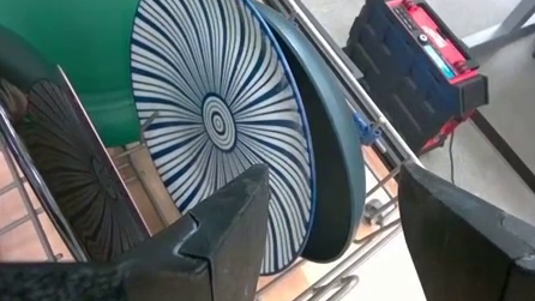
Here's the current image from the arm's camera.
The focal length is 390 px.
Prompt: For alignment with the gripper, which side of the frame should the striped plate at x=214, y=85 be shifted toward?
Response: right

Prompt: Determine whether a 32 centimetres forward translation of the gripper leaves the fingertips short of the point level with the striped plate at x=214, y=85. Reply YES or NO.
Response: NO

